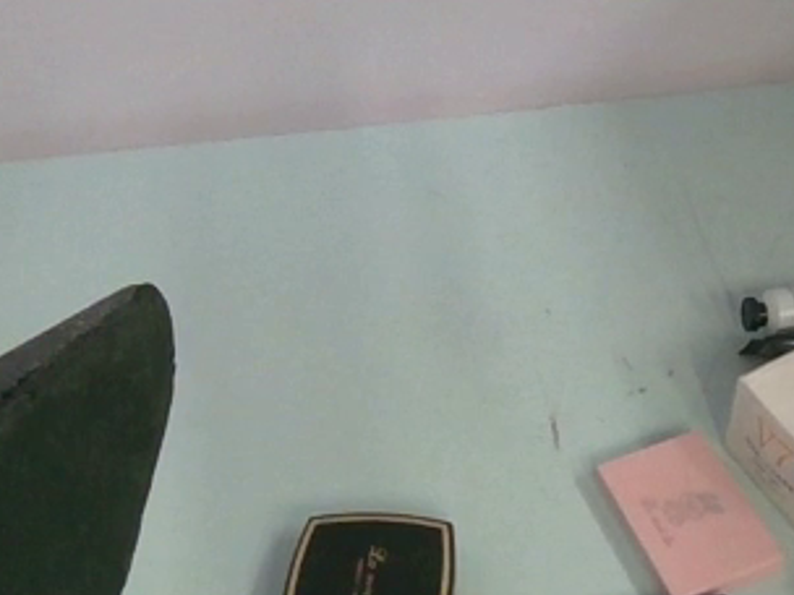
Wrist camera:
If an object sitting exactly at the photo's centre swapped places with the pink palette, which way would the pink palette move, left or right?
left
Which appears later when sweeping across the photo from right to left, the compact or the pink palette?
the compact
